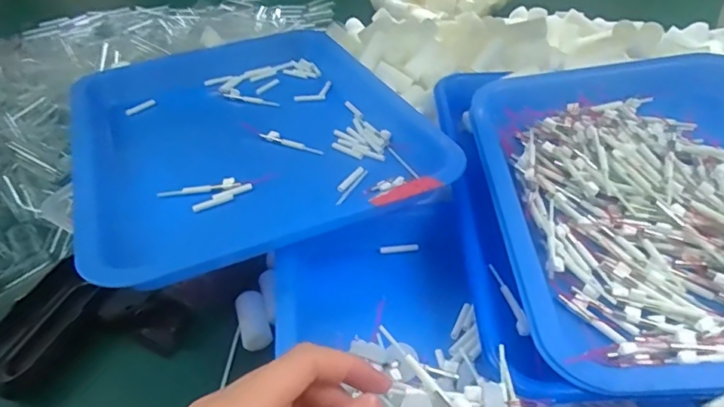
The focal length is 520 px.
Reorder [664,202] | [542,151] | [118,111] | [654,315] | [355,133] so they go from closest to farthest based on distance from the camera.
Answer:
1. [654,315]
2. [664,202]
3. [542,151]
4. [355,133]
5. [118,111]

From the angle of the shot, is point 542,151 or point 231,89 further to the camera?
point 231,89

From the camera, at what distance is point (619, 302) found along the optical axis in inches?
12.08

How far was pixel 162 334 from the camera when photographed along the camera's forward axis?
0.378 meters

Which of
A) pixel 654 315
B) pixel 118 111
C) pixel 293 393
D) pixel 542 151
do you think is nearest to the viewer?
pixel 293 393

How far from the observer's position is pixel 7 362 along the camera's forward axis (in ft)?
1.186

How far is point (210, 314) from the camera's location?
0.382m

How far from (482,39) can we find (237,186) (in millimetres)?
302

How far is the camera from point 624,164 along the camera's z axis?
364 millimetres

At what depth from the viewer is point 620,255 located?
32.8 cm

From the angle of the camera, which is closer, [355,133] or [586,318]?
[586,318]

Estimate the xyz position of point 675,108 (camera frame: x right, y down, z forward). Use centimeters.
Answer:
(25.6, -7.8, 42.5)

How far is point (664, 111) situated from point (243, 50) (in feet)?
1.362

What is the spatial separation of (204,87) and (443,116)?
26.1cm

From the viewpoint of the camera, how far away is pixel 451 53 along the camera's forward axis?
54.8 cm

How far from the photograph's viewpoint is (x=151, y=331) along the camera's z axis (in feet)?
1.249

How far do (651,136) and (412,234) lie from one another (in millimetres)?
184

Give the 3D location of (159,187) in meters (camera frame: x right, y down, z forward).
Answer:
(-0.157, -0.013, 0.403)

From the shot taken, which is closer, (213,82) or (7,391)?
(7,391)

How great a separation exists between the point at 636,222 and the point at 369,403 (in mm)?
228

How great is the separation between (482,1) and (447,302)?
0.495 meters

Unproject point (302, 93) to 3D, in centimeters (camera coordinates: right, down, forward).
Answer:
(-6.1, -11.1, 52.5)

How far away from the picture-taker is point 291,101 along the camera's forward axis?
1.690ft
